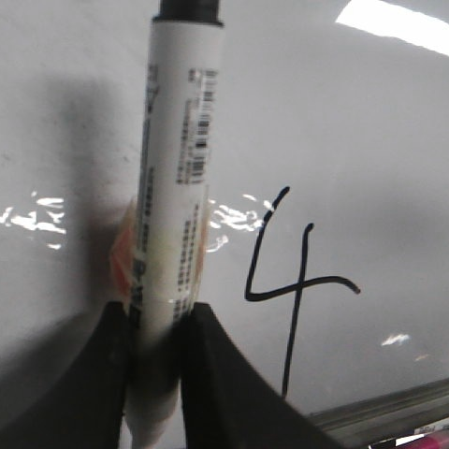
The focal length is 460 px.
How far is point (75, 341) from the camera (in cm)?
13.6
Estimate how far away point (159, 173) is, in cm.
8.8
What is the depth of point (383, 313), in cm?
20.7
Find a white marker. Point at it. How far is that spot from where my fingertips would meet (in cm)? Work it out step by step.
Where the fingertips would meet: at (156, 336), depth ≈ 11.6 cm
White marker: at (186, 36), depth ≈ 8.1 cm
Forward = object depth − fingertip depth = 8.1 − 11.6 = -3.5 cm
Right of the fingertips ≈ 0.5 cm
Down from the fingertips ≈ -6.2 cm
Total distance = √(forward² + right² + down²) = √((-3.5)² + 0.5² + (-6.2)²) = 7.1 cm
